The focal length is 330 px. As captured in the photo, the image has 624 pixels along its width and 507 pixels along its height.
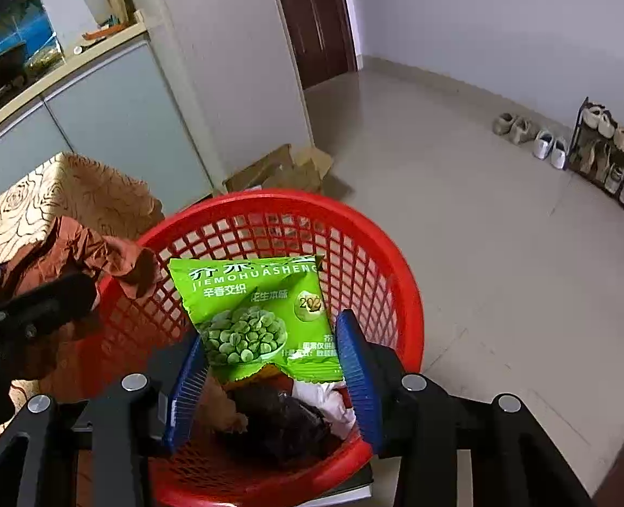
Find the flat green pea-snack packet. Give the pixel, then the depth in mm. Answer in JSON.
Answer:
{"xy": [256, 317], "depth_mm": 109}

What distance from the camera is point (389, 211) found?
3.710 ft

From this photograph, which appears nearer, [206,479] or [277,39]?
[206,479]

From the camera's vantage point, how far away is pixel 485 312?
82.9 centimetres

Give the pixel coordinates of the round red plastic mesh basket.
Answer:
(386,272)

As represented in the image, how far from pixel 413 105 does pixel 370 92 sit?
0.303 meters

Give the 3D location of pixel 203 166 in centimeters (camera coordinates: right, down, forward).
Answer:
(-40.7, -33.3, 118.7)

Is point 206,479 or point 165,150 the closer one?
point 206,479

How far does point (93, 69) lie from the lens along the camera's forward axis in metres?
0.726

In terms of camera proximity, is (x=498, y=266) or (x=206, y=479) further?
(x=498, y=266)

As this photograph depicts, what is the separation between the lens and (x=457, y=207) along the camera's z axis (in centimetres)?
109.5

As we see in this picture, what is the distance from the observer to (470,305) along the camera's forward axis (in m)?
0.855

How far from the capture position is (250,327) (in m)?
0.108

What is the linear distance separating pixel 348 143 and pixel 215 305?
1448mm

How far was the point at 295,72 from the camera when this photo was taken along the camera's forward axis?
89.2cm

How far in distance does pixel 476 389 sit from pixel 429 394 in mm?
799

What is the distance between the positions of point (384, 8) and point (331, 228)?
2.042 meters

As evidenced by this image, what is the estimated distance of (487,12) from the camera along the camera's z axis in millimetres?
1125

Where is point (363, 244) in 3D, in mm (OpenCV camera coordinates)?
(31, -5, 200)
